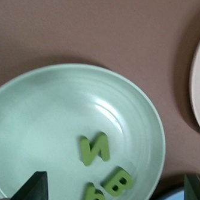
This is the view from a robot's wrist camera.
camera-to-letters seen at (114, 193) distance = 27 centimetres
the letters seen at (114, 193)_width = 3 centimetres
